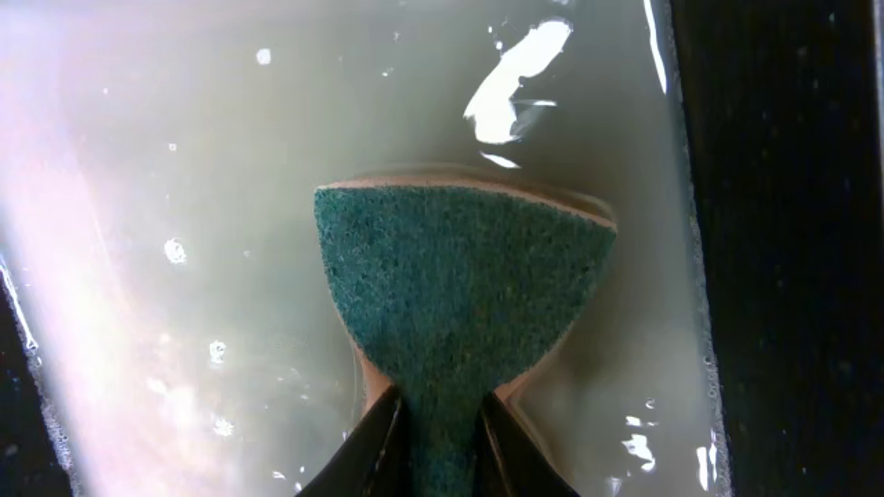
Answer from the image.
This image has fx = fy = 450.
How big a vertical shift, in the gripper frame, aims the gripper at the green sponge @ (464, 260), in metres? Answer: 0.033 m up
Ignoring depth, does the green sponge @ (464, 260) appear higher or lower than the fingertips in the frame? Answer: higher
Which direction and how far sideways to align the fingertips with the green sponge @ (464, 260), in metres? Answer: 0.005 m right
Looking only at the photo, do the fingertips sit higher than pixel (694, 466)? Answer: yes
